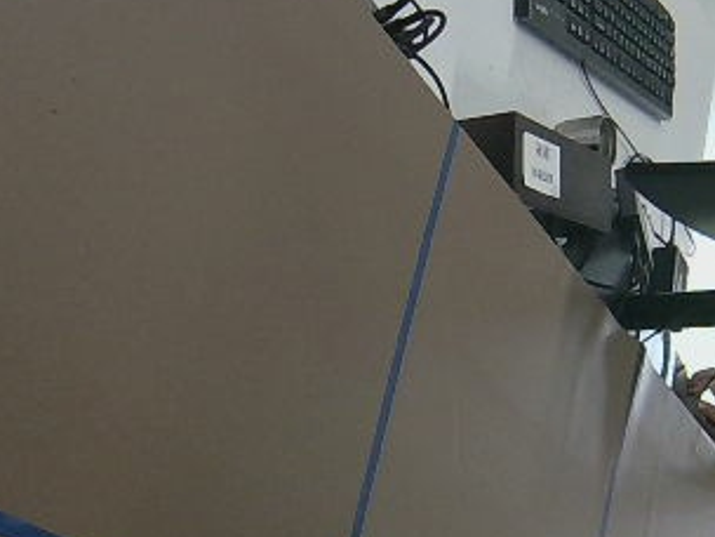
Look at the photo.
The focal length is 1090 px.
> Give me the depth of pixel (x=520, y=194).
That's 1007 mm.
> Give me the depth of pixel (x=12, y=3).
That's 497 mm.
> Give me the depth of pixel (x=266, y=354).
That's 635 mm.
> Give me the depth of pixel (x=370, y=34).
That's 741 mm.
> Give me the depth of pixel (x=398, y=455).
That's 749 mm.
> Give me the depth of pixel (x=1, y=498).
That's 473 mm.
